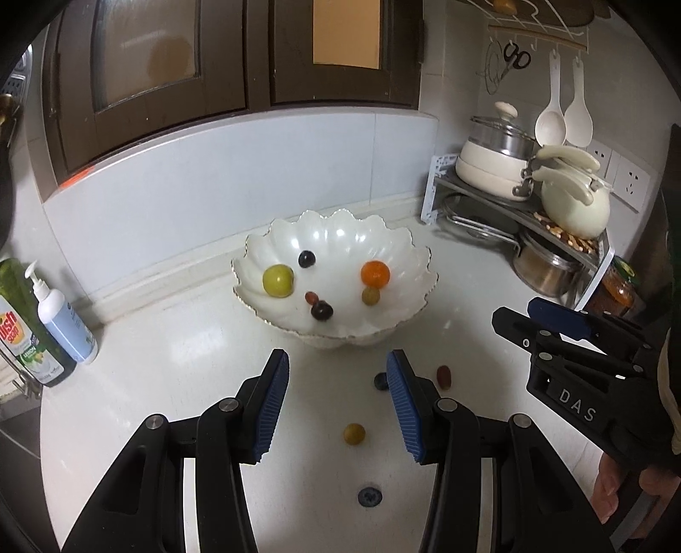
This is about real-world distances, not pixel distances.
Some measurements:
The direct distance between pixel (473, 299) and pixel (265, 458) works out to 38.4 centimetres.
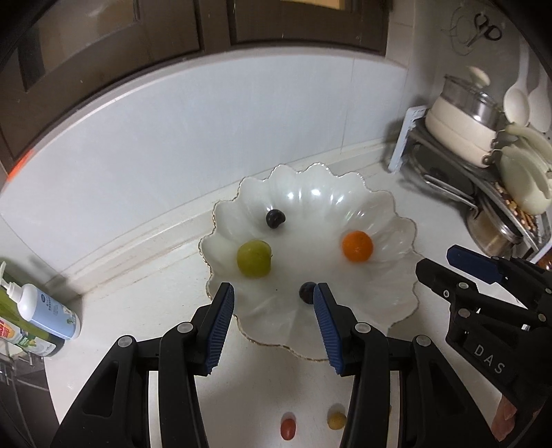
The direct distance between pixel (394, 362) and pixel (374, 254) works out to 24.8 centimetres.
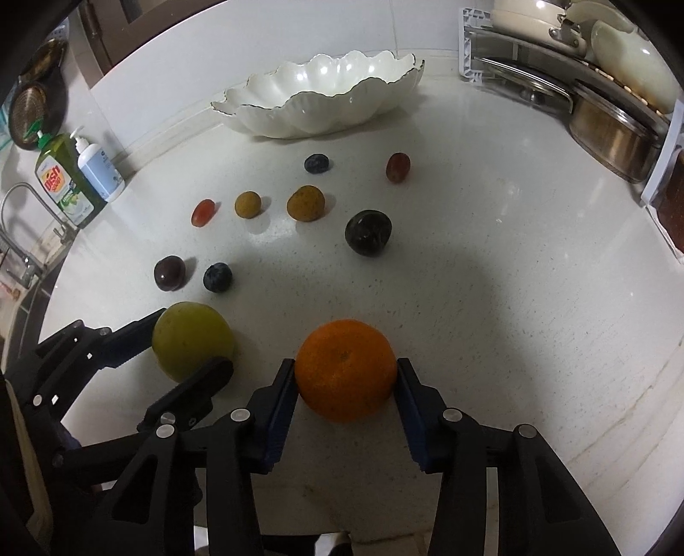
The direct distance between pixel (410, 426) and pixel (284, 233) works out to 15.6 centimetres.
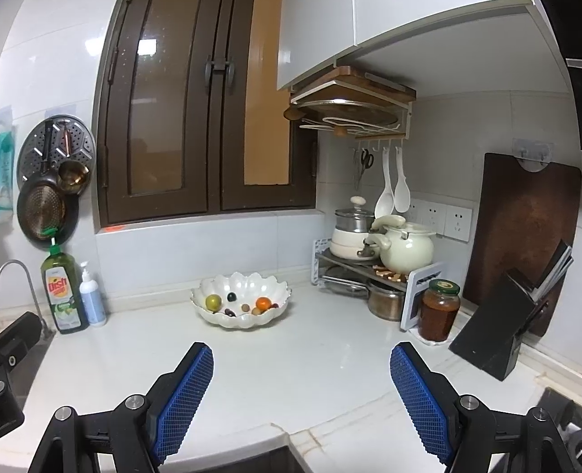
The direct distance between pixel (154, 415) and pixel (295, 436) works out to 39.2 centimetres.
